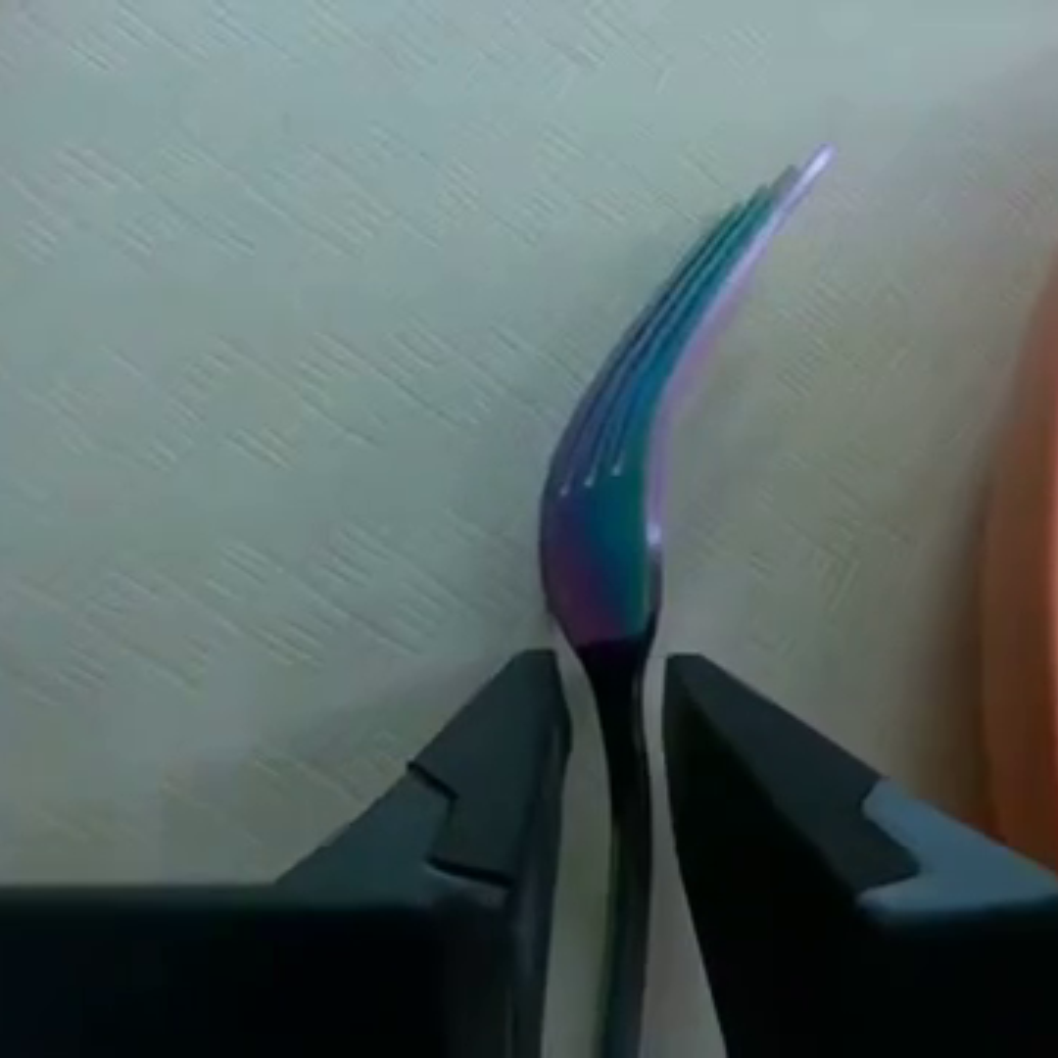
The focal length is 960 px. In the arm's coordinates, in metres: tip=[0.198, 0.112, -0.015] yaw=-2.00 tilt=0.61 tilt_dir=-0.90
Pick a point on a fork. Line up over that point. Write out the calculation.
Fork: at (609, 545)
Where the gripper would land: (632, 703)
Gap right in the image ~ -0.004 m
Gap up in the image ~ 0.018 m
Image right, in the arm's axes = (cos(yaw), sin(yaw)) = (cos(-2.00), sin(-2.00)) = (-0.416, -0.909)
Image up, in the arm's axes = (-sin(yaw), cos(yaw)) = (0.909, -0.416)
Move = gap right * image right + gap up * image up = -0.004 * (-0.416, -0.909) + 0.018 * (0.909, -0.416) = (0.018, -0.004) m
Target = tip + move = (0.198, 0.112) + (0.018, -0.004) = (0.216, 0.108) m
Distance to move = sqrt(0.018**2 + (-0.004)**2) = 0.018 m
Lined up before the move (within 0.02 m)? 0.018 < 0.02, so yes
